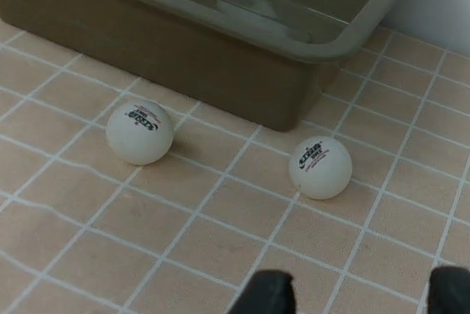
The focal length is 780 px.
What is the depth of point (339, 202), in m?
0.501
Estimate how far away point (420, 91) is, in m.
0.618
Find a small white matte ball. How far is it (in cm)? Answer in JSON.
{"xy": [319, 163], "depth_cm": 47.3}
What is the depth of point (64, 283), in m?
0.412
